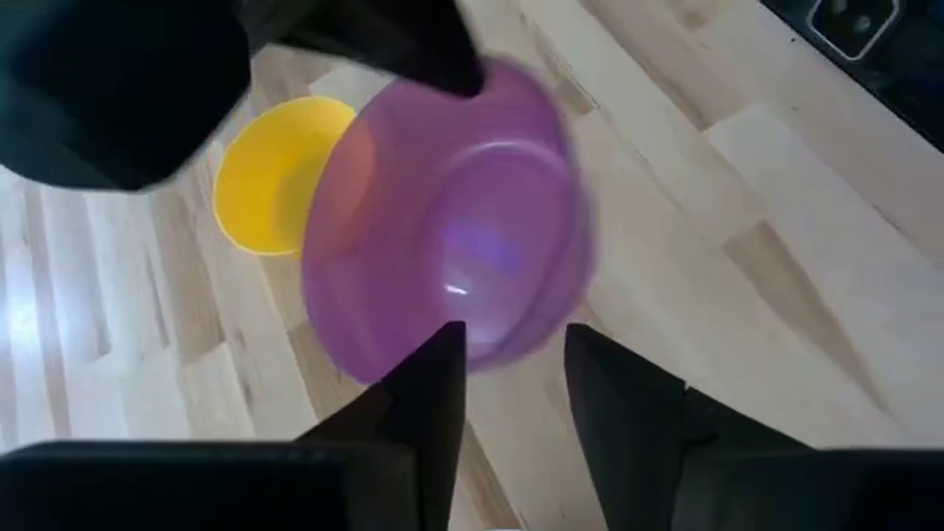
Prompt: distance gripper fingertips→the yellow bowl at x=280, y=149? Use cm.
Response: 31.5 centimetres.

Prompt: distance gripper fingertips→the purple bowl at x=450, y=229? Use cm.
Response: 10.2 centimetres.

